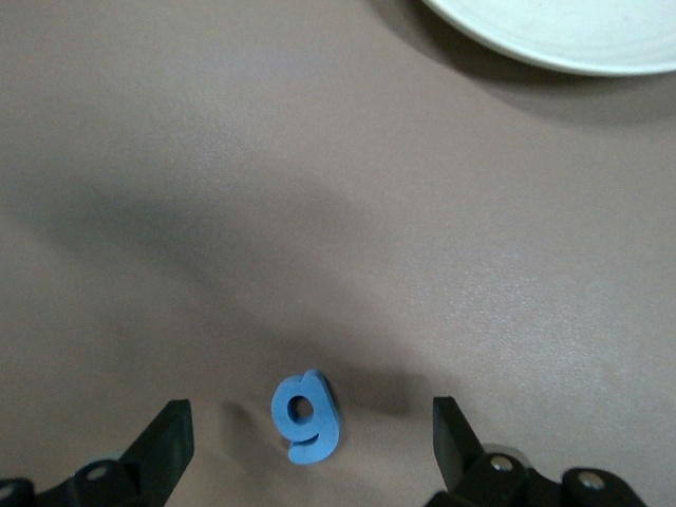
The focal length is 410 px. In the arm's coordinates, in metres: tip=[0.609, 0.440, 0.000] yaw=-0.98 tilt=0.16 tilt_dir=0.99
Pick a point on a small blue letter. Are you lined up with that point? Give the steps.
Small blue letter: at (313, 433)
Going straight down, the gripper lands at: (313, 403)
Error right in the image ≈ 0.000 m
Error up in the image ≈ -0.011 m
Image right, in the arm's axes = (cos(yaw), sin(yaw)) = (cos(-0.98), sin(-0.98)) = (0.557, -0.830)
Image up, in the arm's axes = (-sin(yaw), cos(yaw)) = (0.830, 0.557)
Move = error right × image right + error up × image up = 0.000 × (0.557, -0.830) + (-0.011) × (0.830, 0.557) = (-0.009, -0.006) m
Target = tip + move = (0.609, 0.440) + (-0.009, -0.006) = (0.600, 0.434) m
Distance to move = √((-0.009)² + (-0.006)²) = 0.011 m
Lined up (within 0.02 m)? 0.011 < 0.02, so yes
